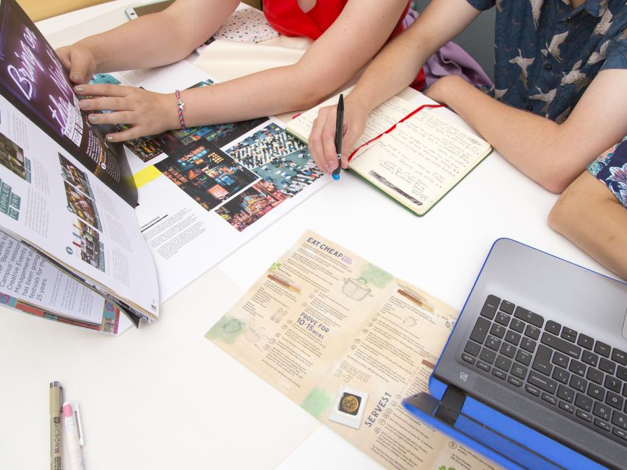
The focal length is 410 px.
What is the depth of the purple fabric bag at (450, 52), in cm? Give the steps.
Edges: (404, 18), (492, 89)
Real size ≈ 30.5 cm
Size in pixels = √((492 − 404)² + (89 − 18)²) = 113 px
Depth = focal length × real size / size in pixels = 410 × 30.5 / 113 = 110.7 cm
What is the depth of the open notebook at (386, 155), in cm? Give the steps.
Edges: (286, 124), (491, 150)
Real size ≈ 36.7 cm
Size in pixels = √((491 − 286)² + (150 − 124)²) = 207 px
Depth = focal length × real size / size in pixels = 410 × 36.7 / 207 = 72.7 cm
